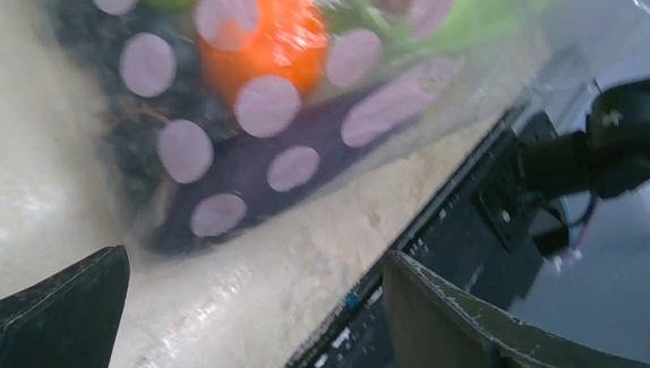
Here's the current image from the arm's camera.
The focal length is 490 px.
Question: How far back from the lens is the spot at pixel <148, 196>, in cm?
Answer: 22.6

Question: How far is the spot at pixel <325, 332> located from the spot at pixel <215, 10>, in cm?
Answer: 22.2

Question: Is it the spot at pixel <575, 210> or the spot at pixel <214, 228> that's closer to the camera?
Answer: spot at pixel <214, 228>

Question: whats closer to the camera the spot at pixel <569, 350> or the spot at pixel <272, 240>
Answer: spot at pixel <569, 350>

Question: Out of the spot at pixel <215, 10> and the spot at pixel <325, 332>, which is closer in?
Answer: spot at pixel <215, 10>

